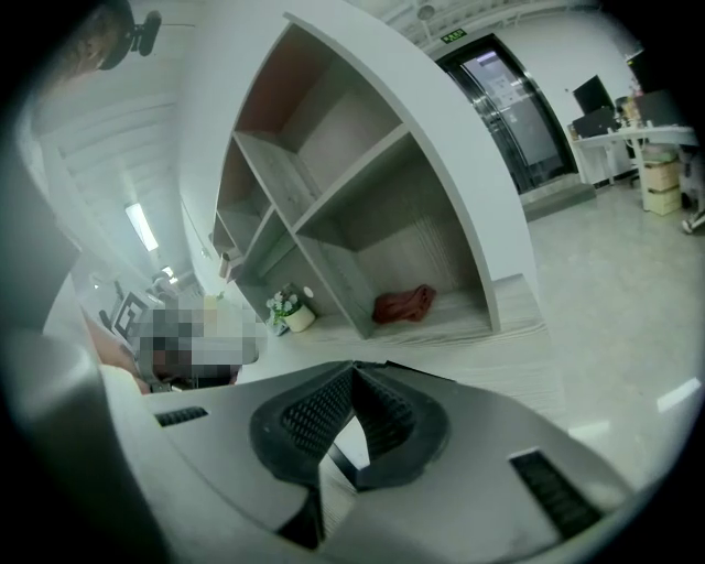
Is point (432,206) nearer the camera than point (358,271), or is it the reverse?
Point (432,206)
What distance separates point (325,180) from the camera? Answer in cm. Roughly is fine. Spell it out.
Thirty-five centimetres
So how far away from us is point (402,274) in this picture? Answer in cm. Roughly is fine. Spell it out.
Thirty-eight centimetres
What depth does the camera see point (273,137) at? Answer in cm. Roughly is fine. Spell it out.
Thirty-one centimetres
Of point (453,186) and point (281,140), which lies nearer to the camera?
Point (453,186)
How far is point (325,180) away from point (453,186)? Answer in cm. Roughly is fine. Spell it out.
Thirty centimetres
